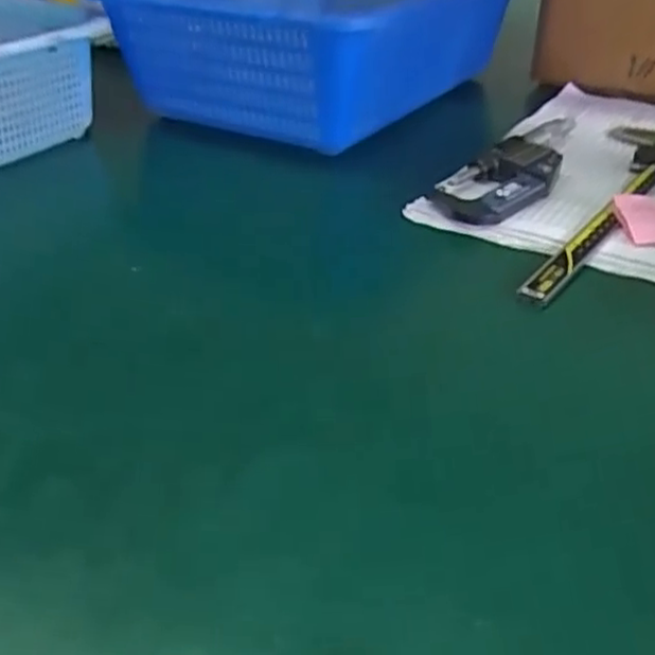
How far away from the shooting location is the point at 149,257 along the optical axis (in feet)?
1.898

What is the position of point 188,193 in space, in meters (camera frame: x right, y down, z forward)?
(-0.103, -0.099, 0.565)

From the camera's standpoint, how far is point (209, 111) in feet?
1.901

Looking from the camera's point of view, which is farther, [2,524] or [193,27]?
[2,524]

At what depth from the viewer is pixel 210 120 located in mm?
587

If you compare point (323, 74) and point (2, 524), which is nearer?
point (323, 74)

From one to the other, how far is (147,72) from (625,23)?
1.213ft

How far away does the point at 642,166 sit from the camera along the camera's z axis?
1.718 feet

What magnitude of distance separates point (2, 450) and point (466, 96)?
483 mm

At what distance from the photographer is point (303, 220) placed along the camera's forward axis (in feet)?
1.758

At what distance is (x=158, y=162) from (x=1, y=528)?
300 millimetres

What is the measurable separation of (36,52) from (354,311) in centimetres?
27.1

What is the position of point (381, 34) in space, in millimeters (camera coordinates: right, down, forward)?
(34, -184, 477)

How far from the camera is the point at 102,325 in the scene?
1.877ft

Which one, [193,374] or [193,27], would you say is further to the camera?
[193,374]

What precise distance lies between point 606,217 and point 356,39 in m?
0.189

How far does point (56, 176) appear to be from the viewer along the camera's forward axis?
1.860ft

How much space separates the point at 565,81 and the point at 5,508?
0.578 metres

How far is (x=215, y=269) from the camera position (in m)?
0.560

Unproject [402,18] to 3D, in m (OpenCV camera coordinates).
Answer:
(0.047, -0.195, 0.480)

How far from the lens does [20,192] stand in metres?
0.547
